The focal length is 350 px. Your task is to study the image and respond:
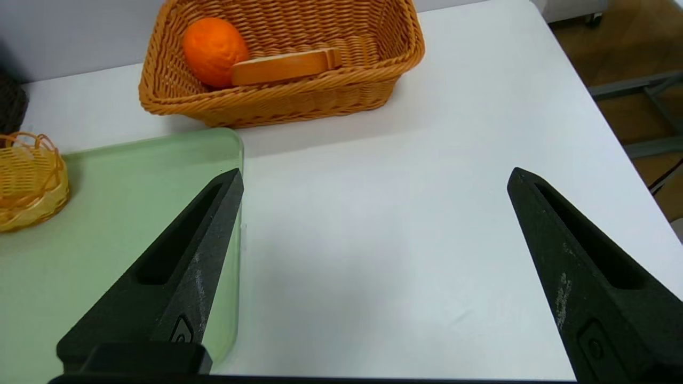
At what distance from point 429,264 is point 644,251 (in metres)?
0.19

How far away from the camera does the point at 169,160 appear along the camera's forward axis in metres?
0.42

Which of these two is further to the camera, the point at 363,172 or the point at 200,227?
the point at 363,172

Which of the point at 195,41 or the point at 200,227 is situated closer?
the point at 200,227

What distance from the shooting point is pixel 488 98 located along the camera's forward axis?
0.43m

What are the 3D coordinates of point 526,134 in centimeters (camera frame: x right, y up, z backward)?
(20.9, 7.1, -39.6)

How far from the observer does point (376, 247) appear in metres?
0.34

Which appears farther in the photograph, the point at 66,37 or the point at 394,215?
the point at 66,37

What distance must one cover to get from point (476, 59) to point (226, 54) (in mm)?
324

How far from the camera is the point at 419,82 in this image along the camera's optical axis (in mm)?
457

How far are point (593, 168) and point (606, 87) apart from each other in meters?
1.38

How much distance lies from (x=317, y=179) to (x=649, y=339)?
1.128 feet

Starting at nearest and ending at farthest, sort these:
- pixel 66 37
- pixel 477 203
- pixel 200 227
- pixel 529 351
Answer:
pixel 200 227
pixel 529 351
pixel 477 203
pixel 66 37

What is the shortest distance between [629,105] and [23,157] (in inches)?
72.05

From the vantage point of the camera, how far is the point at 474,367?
0.924ft

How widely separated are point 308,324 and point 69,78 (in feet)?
1.73

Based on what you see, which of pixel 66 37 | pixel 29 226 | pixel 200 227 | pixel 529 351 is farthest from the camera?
pixel 66 37

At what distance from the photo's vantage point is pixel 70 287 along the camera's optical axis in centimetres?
35.4

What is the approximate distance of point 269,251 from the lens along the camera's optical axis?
1.163ft

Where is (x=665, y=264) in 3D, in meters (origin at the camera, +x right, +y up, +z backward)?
(0.284, -0.061, -0.305)

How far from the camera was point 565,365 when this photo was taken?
0.903 feet

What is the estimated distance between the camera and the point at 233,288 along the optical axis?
334 millimetres

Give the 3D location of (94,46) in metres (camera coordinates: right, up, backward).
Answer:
(-0.353, 0.211, -0.486)
